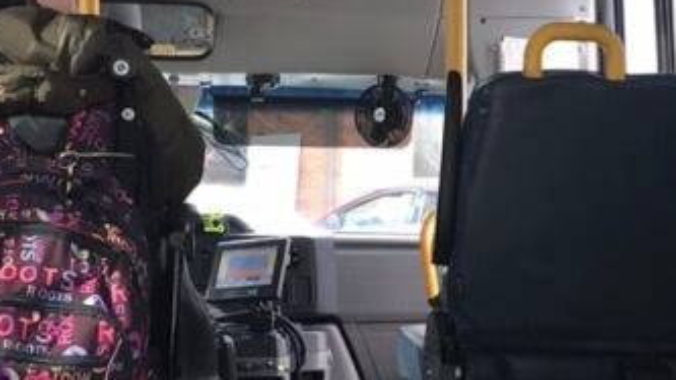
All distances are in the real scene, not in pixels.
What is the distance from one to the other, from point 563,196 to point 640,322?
38 centimetres

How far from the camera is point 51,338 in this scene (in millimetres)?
2101

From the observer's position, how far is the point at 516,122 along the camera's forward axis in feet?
11.8

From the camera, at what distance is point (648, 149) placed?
3.64m

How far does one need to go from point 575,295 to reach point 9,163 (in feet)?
5.99

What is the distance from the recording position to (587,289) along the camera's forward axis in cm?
366

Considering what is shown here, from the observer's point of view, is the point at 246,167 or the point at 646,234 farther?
the point at 246,167

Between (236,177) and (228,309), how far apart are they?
719mm

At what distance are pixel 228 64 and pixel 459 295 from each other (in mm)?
2190

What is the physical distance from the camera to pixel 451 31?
13.0 ft

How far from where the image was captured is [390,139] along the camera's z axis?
5928 mm

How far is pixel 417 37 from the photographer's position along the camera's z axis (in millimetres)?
5695

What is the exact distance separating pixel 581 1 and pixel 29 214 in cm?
415

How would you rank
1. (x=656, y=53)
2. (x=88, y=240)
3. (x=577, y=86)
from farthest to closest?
(x=656, y=53), (x=577, y=86), (x=88, y=240)

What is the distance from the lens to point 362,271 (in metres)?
6.23

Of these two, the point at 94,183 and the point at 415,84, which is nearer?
the point at 94,183

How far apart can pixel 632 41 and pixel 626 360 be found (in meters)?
2.46

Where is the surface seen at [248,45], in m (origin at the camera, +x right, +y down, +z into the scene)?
(-0.35, -0.56, 5.59)

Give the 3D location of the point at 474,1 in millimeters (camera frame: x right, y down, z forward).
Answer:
(548, -762, 5818)

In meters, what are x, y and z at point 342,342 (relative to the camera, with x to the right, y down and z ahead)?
(0.02, 0.64, 6.05)

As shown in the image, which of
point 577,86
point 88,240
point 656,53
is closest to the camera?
point 88,240

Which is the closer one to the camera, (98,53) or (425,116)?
(98,53)

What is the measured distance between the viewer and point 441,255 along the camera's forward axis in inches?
147
